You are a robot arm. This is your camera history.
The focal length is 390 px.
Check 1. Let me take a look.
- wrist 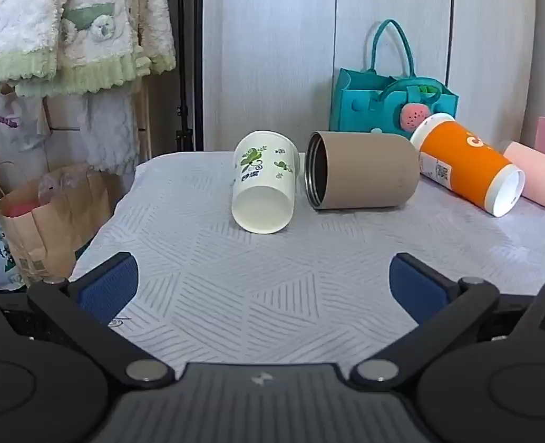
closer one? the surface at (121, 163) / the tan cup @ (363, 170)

The tan cup @ (363, 170)

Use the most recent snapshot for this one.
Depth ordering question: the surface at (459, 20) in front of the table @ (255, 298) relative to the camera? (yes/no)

No

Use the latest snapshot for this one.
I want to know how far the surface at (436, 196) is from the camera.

42.9 cm

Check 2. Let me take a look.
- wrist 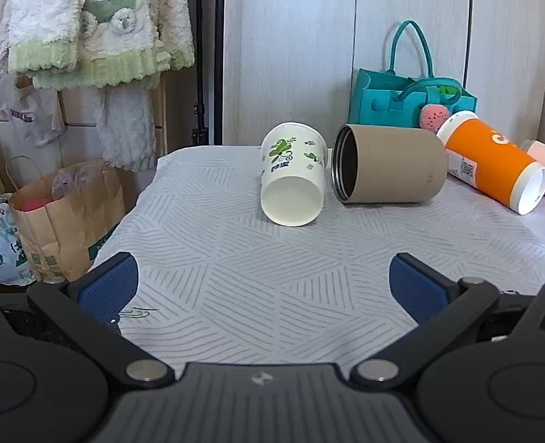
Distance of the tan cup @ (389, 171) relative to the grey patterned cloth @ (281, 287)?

15.6 cm

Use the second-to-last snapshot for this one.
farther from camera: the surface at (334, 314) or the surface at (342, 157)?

The surface at (342, 157)

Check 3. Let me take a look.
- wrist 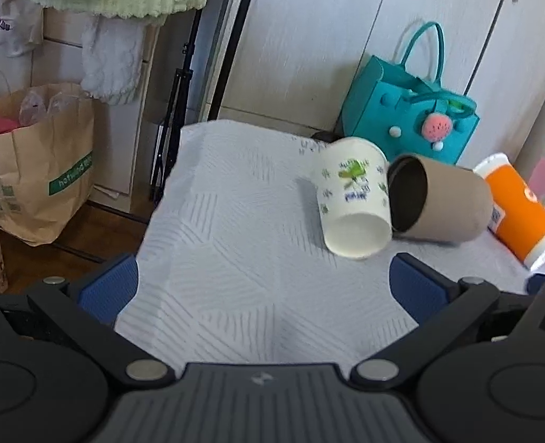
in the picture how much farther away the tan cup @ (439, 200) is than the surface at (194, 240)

4.7 cm

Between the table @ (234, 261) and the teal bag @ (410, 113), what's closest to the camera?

The table

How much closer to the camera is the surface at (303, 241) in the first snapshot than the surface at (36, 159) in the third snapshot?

40.2 cm

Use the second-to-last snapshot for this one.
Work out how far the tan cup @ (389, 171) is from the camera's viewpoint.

34.6 cm

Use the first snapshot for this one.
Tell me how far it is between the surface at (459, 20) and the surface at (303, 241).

97.0 cm

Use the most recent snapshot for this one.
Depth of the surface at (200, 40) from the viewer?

108.6 cm

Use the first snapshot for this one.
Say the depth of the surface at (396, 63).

96.2 cm

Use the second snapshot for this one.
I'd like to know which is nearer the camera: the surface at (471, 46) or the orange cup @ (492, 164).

The orange cup @ (492, 164)

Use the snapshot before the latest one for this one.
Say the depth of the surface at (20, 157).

112.6 cm

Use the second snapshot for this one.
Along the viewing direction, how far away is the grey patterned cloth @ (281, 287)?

26.6 cm

